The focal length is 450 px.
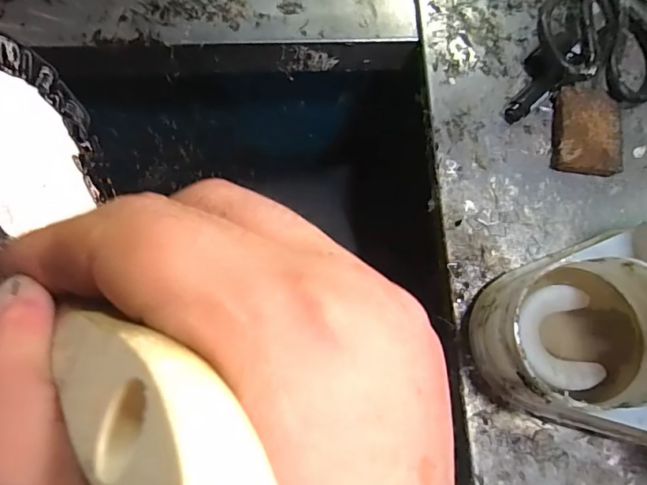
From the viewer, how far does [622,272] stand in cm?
26.6

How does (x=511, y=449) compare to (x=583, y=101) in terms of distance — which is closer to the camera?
(x=511, y=449)

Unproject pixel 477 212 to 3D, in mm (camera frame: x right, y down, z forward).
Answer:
(118, -23, 347)

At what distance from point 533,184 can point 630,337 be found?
12.7 centimetres

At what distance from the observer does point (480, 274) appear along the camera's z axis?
0.334 m

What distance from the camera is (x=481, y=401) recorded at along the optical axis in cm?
31.2

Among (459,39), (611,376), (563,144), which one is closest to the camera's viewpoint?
(611,376)

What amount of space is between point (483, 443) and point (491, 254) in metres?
0.133

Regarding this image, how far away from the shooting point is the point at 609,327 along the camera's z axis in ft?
0.993

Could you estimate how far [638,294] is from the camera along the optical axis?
0.883 feet

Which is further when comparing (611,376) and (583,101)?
(583,101)

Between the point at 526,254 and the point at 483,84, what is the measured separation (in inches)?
5.78

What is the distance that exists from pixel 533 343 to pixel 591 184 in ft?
0.505

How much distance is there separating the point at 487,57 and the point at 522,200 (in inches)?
5.13

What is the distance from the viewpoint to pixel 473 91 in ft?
1.222

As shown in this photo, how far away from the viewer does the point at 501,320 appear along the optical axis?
27.7 centimetres

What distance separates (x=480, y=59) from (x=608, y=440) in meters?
0.305

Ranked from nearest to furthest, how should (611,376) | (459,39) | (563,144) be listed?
1. (611,376)
2. (563,144)
3. (459,39)

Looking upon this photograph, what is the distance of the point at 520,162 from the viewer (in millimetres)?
358

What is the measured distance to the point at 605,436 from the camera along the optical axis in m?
0.305

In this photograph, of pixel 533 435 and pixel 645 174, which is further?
pixel 645 174

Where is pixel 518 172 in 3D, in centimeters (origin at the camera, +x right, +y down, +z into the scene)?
(15.4, -5.5, 35.5)

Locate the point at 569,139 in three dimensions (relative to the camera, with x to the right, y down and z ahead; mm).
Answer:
(190, -79, 348)
